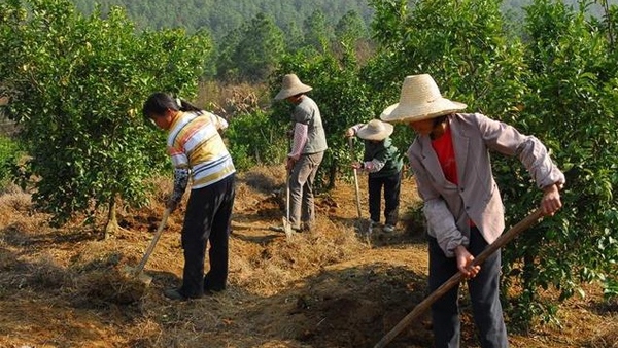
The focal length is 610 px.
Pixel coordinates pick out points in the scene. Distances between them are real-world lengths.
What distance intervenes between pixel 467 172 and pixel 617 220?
120 cm

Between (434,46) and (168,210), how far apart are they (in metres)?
2.50

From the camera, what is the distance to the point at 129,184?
6.17 meters

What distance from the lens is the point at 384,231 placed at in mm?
7684

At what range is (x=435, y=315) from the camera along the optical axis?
11.8ft

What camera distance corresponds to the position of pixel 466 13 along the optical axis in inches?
184

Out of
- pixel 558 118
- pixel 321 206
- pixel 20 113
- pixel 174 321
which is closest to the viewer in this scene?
pixel 558 118

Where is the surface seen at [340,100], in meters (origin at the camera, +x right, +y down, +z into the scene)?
(0.48, -1.12, 9.32)

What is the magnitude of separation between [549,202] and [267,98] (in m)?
35.3

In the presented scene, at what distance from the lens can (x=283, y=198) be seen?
8.64 metres

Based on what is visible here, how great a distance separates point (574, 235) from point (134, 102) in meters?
4.18

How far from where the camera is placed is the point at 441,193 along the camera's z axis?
3.42m

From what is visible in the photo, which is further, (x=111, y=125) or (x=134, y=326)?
(x=111, y=125)

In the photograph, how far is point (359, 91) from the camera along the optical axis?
30.3 feet

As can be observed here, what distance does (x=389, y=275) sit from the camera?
5.16 m

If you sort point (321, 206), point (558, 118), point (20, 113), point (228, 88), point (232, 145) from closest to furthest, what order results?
point (558, 118) < point (20, 113) < point (321, 206) < point (232, 145) < point (228, 88)

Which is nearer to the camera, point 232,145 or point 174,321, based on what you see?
point 174,321

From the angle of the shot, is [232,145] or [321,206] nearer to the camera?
[321,206]

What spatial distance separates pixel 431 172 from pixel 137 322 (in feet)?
8.82

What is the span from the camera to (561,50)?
4016mm

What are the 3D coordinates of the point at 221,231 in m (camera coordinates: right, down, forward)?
(-0.75, 0.49, 5.29)

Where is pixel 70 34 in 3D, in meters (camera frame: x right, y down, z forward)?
(-2.41, -1.41, 6.20)

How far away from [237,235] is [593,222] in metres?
4.31
